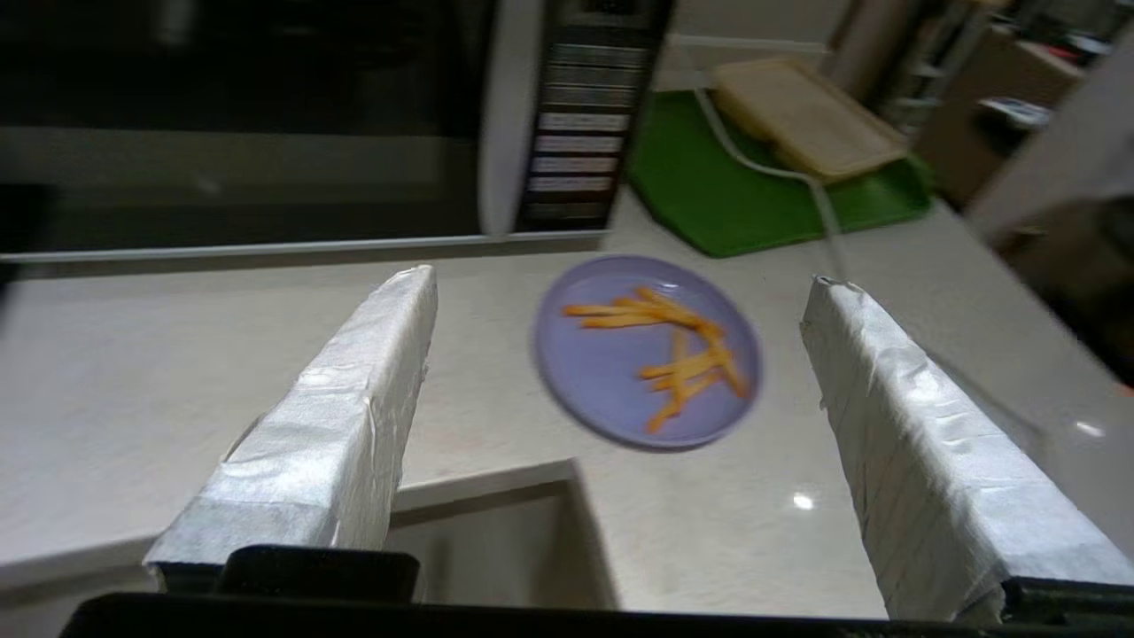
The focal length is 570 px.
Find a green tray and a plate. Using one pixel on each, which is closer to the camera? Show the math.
Green tray: pixel (738, 211), depth: about 61.0 cm
Plate: pixel (592, 360), depth: about 45.9 cm
Compare the depths: 45.9 < 61.0
Answer: plate
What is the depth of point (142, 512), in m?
0.350
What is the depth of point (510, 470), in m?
0.400
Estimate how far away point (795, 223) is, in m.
0.612
